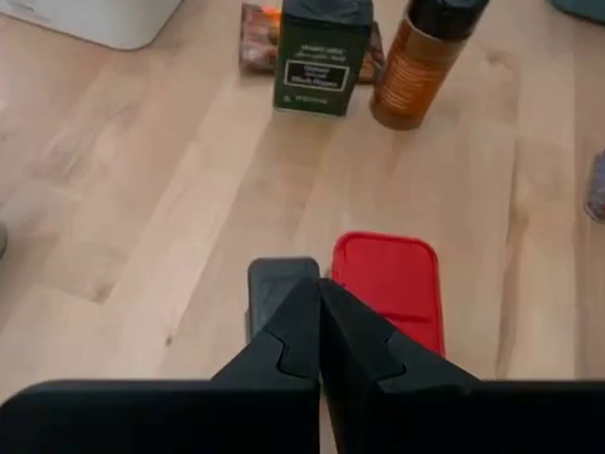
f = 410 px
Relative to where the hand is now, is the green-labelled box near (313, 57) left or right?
right
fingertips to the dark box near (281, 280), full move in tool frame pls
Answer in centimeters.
0.7 centimeters left, 2.3 centimeters down, 5.8 centimeters forward
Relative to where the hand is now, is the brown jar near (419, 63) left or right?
right
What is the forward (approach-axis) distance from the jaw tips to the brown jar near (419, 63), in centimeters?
18.9 centimeters
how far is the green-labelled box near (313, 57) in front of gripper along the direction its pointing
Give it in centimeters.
19.8 centimeters
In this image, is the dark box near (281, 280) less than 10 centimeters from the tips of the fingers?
yes
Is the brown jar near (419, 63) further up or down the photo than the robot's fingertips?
up
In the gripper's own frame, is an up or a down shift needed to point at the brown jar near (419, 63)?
up
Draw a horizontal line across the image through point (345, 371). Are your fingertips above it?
yes
